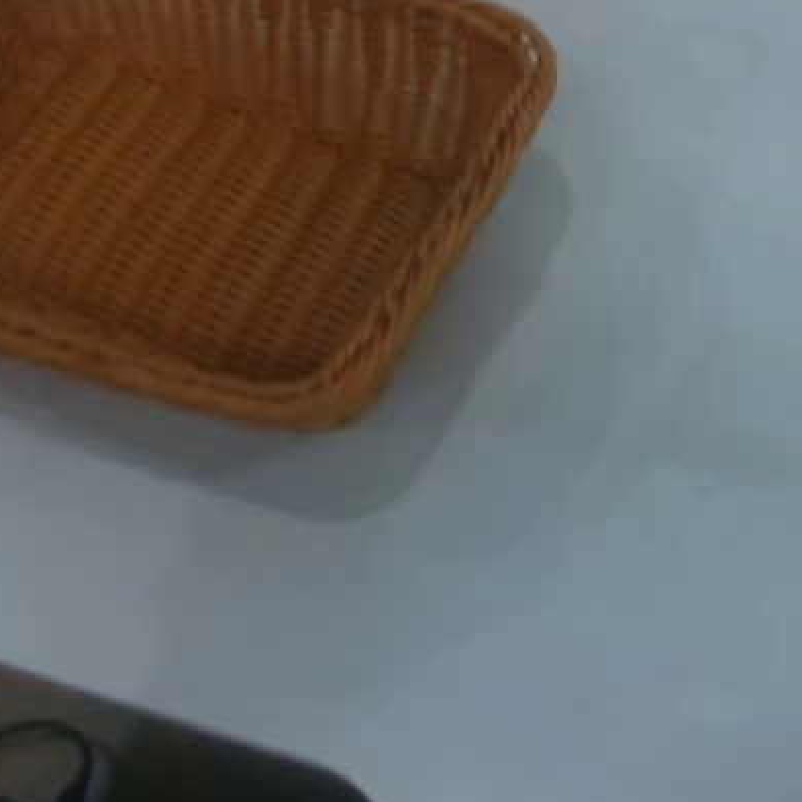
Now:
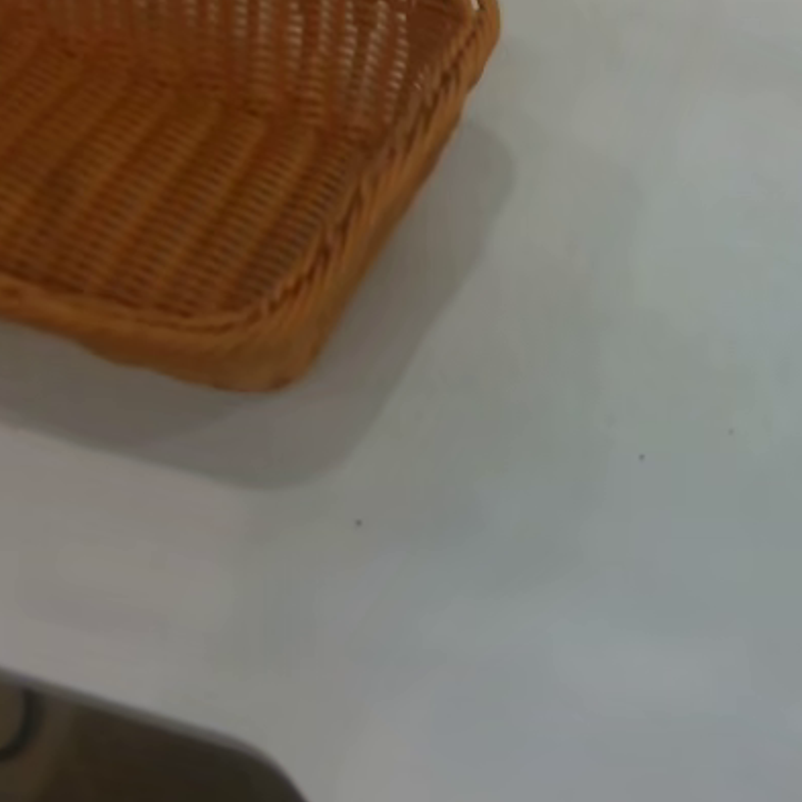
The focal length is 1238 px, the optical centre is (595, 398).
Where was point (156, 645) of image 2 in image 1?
[231, 673]
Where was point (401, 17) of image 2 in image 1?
[462, 61]
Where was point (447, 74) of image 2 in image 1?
[504, 132]
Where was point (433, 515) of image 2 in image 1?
[487, 552]
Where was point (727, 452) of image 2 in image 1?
[770, 495]
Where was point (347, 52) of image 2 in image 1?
[411, 90]
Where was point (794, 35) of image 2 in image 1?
out of view
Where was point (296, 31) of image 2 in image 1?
[363, 68]
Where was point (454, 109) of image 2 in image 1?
[510, 165]
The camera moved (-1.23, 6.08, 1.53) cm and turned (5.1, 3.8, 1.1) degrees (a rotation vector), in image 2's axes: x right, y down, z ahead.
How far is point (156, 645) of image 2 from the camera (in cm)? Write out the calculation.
Match in image 1: (231, 673)
Lens distortion: small
Corrected for the turn = (231, 673) rotated by (-5.1, -3.8, -1.1) degrees = (136, 807)
Shift in y = 807 - 645 = 162 px
Pixels from centre = 807 - 398 = 409 px
Depth = (focal length · move down - pixels from centre · move ahead) / shift = (1238 · 6.08 - 409 · 1.53) / 162 = (7527.04 - 625.77) / 162 = 6901.27 / 162 = 42.6 cm
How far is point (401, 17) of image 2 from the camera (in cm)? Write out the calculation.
Match in image 1: (462, 61)
Lens distortion: small
Corrected for the turn = (462, 61) rotated by (-5.1, -3.8, -1.1) degrees = (376, 178)
Shift in y = 178 - 17 = 161 px
Pixels from centre = 178 - 398 = -220 px
Depth = (focal length · move down - pixels from centre · move ahead) / shift = (1238 · 6.08 - (-220) · 1.53) / 161 = (7527.04 - (-336.6)) / 161 = 7863.64 / 161 = 48.8 cm
